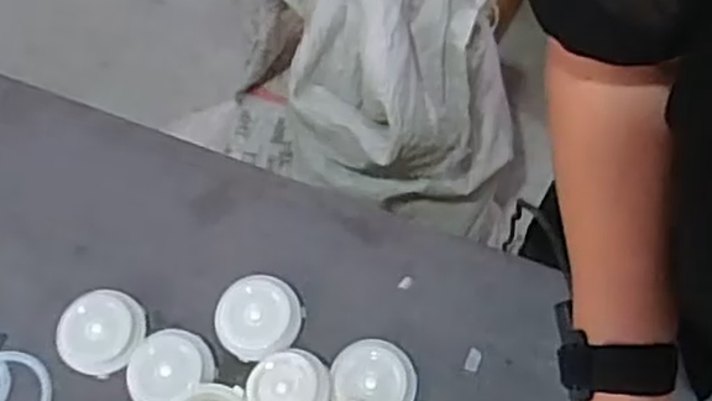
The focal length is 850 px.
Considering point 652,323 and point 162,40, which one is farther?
point 162,40

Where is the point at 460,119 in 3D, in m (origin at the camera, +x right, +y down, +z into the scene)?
(0.113, -0.087, 0.904)

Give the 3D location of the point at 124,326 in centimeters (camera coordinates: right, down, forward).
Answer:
(-16.1, 8.8, 61.0)

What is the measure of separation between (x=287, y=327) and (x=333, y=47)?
0.393 m

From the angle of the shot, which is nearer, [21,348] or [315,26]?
[21,348]

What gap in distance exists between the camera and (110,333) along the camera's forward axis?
607 mm

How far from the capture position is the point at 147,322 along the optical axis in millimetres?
622

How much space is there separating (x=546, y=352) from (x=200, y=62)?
1.072m

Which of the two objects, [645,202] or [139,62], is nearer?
[645,202]

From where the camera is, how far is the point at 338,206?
25.31 inches

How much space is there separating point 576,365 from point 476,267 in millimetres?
200

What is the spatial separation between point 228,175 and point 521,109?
0.910 metres

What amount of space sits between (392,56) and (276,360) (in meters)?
0.344

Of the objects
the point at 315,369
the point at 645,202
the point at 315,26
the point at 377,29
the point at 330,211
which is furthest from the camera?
the point at 315,26

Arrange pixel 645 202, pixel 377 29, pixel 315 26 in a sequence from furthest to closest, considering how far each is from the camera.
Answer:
1. pixel 315 26
2. pixel 377 29
3. pixel 645 202

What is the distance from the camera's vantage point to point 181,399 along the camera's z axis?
570 mm

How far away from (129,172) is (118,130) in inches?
1.44

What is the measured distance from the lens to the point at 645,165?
397mm

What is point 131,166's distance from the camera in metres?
0.658

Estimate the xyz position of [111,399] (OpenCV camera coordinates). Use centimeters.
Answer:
(-17.1, 13.9, 61.6)

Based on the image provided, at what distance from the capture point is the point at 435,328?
0.605 meters

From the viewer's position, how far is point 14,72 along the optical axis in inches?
63.28

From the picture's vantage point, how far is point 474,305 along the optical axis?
23.94 inches
